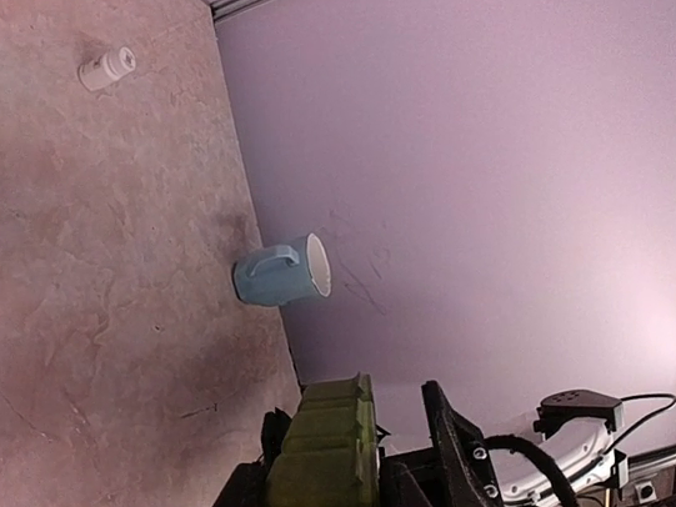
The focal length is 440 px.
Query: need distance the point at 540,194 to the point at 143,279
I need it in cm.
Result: About 59.1 centimeters, straight-line.
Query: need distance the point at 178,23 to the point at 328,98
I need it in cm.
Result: About 28.3 centimeters, straight-line.
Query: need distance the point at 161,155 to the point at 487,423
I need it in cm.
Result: About 66.7 centimeters, straight-line.
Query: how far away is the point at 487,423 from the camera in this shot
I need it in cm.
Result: Depth: 71.0 centimeters.
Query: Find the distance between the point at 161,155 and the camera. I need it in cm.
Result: 46.5 centimeters.
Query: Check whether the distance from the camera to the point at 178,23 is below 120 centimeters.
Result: Yes
